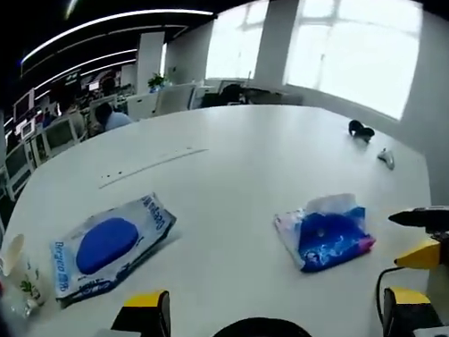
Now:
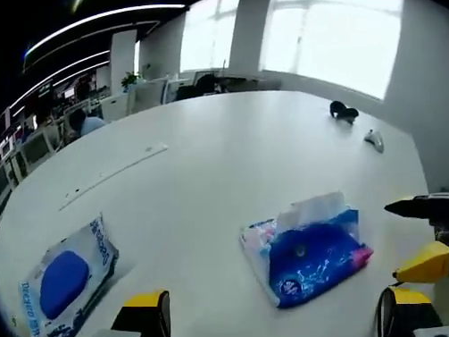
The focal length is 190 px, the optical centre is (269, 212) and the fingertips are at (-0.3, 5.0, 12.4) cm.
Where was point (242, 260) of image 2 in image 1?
[275, 235]
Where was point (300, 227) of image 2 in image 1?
[322, 213]
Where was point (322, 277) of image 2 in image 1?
[336, 252]
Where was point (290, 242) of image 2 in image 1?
[314, 224]
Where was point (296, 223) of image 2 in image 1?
[319, 211]
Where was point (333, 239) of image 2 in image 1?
[345, 228]
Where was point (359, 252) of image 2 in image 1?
[364, 240]
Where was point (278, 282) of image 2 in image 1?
[303, 251]
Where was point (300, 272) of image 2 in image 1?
[320, 247]
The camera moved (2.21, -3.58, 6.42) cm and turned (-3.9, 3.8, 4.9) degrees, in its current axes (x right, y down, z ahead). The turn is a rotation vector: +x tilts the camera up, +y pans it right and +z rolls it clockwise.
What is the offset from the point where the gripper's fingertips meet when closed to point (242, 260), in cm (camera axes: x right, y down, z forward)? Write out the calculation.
Same point in image 1: (275, 235)
Lens distortion: small
With the camera's turn undone = (275, 235) rotated by (3.9, -3.8, -4.9) degrees = (264, 222)
Disparity in y = 222 - 260 = -38 px
Pixels from centre = 222 - 212 = 10 px
Depth = (focal length × move down - pixels from centre × move ahead) / disparity = (190 × (-3.58) - 10 × 6.42) / (-38) = (-680.2 - 64.2) / (-38) = -744.4 / (-38) = 19.6 cm
Right of the camera ≈ -2.9 cm
Down from the camera ≈ 5.1 cm
From the fingertips = (right, down, depth) - fingertips = (-2.9, 5.1, 19.6) - (-0.3, 5.0, 12.4) = (-2.6, 0.1, 7.2) cm
Between the fingers? no
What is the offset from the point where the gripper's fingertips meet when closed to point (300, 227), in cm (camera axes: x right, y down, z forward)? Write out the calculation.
Same point in image 1: (322, 213)
Lens distortion: small
With the camera's turn undone = (322, 213) rotated by (3.9, -3.8, -4.9) degrees = (308, 196)
Disparity in y = 196 - 227 = -31 px
Pixels from centre = 196 - 212 = -16 px
Depth = (focal length × move down - pixels from centre × move ahead) / disparity = (190 × (-3.58) - (-16) × 6.42) / (-31) = (-680.2 - (-102.72)) / (-31) = -577.48 / (-31) = 18.6 cm
Right of the camera = (x - centre x) × depth / focal length = (300 - 269) × 18.6 / 190 = 3.0 cm
Down from the camera = (y - centre y) × depth / focal length = (227 - 212) × 18.6 / 190 = 1.5 cm
From the fingertips = (right, down, depth) - fingertips = (3.0, 1.5, 18.6) - (-0.3, 5.0, 12.4) = (3.3, -3.5, 6.2) cm
Between the fingers? no
